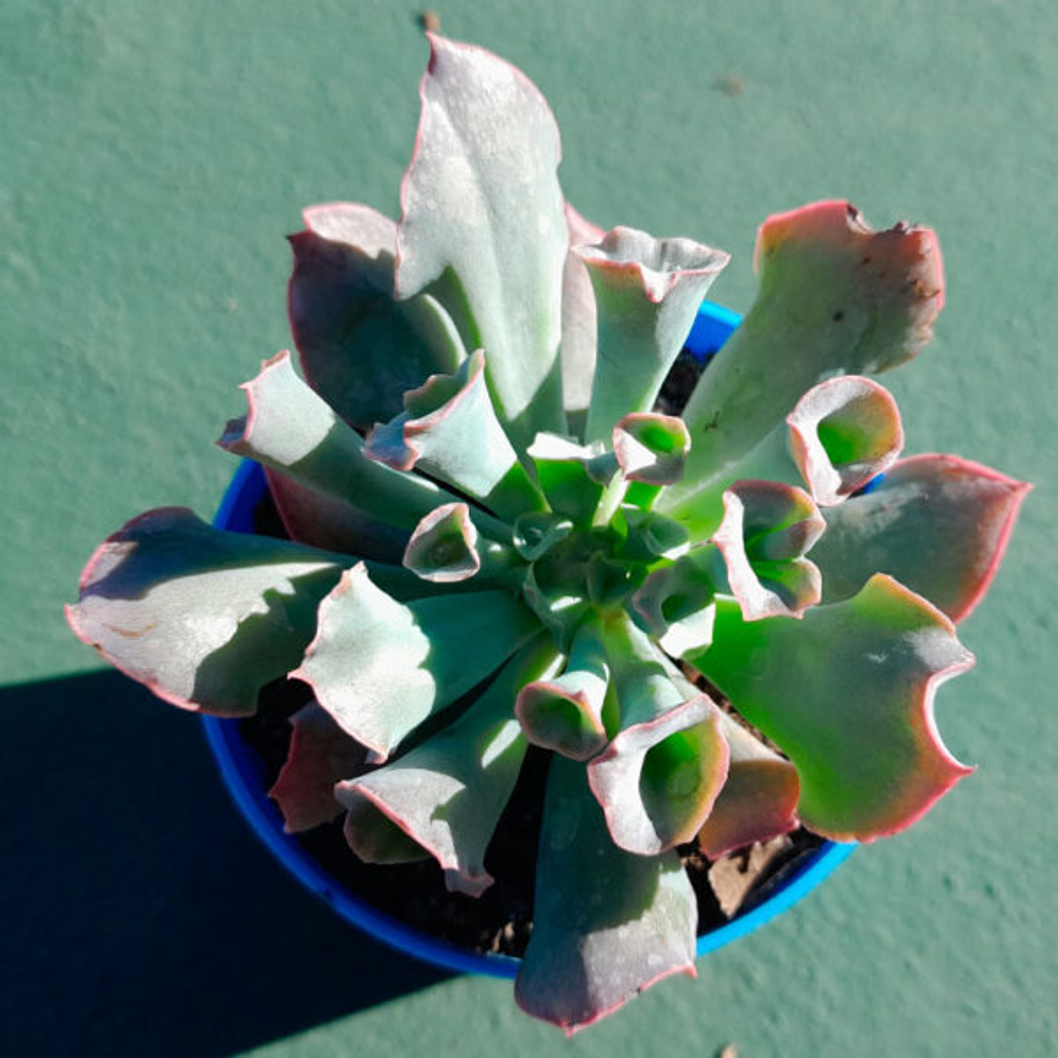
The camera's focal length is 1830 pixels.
What's the camera depth reading for the blue plastic pot located at 360,910 in inches?
=> roughly 14.6 in
how far away is the fleshy leaf located at 492,224 from the camera in this shot
Measure in inches.
=> roughly 13.6 in
Estimate the true distance between pixel 404,448 and the echeveria rosette located at 577,543. Measure in inches.
=> roughly 2.4 in
Distance of the echeveria rosette located at 577,543 from the lens in inches?
=> roughly 13.9 in
Distance of pixel 43,750 from the lens in inches?
=> roughly 18.5 in
